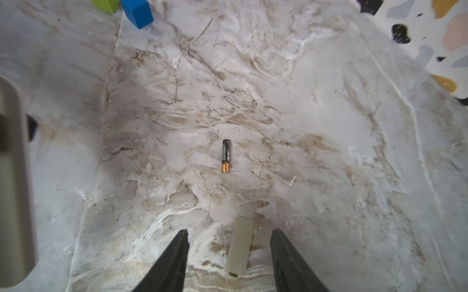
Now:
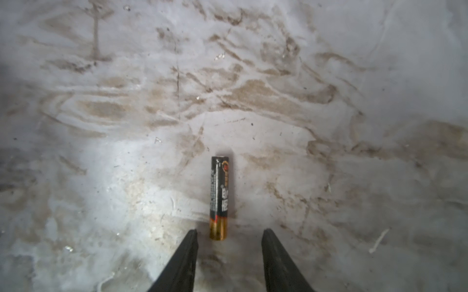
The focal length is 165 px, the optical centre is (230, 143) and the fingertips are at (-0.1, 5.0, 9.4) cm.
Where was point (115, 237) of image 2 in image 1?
[178, 173]
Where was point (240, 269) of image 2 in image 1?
[234, 190]
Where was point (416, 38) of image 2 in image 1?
[301, 103]
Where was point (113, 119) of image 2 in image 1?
[181, 123]
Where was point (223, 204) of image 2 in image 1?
[227, 157]
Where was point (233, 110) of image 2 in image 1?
[231, 124]
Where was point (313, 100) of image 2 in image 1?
[263, 122]
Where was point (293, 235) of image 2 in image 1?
[256, 176]
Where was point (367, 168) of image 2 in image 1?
[286, 150]
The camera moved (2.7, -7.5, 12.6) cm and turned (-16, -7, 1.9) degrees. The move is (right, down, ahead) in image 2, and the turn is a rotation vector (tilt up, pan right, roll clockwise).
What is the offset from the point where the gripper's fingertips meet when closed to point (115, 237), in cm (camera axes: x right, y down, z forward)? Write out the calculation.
Match in image 1: (178, 173)
Lens distortion: small
Without the rotation = (178, 173) rotated by (16, 7, -1.9) degrees = (200, 128)
Shift in y = 128 - 237 = -109 px
Pixels from centre = 128 - 143 = -15 px
Depth = (focal length * move down - pixels from centre * move ahead) / shift = (165 * (-7.5) - (-15) * 12.6) / (-109) = (-1237.5 - (-189)) / (-109) = -1048.5 / (-109) = 9.6 cm
Right of the camera ~ -6.7 cm
Down from the camera ~ 5.2 cm
Offset = (right, down, depth) - fingertips = (-6.7, 5.2, 9.6) - (-0.1, 5.0, 9.4) = (-6.6, 0.2, 0.2) cm
Between the fingers? no
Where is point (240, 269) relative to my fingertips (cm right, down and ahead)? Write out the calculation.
Match in image 1: (234, 190)
Lens distortion: small
Without the rotation = (234, 190) rotated by (16, 7, -1.9) degrees = (255, 142)
Shift in y = 142 - 269 = -127 px
Pixels from centre = 142 - 143 = -1 px
Depth = (focal length * move down - pixels from centre * move ahead) / shift = (165 * (-7.5) - (-1) * 12.6) / (-127) = (-1237.5 - (-12.6)) / (-127) = -1224.9 / (-127) = 9.6 cm
Right of the camera ~ 0.6 cm
Down from the camera ~ 6.8 cm
Offset = (right, down, depth) - fingertips = (0.6, 6.8, 9.6) - (-0.1, 5.0, 9.4) = (0.7, 1.8, 0.2) cm
Between the fingers? maybe
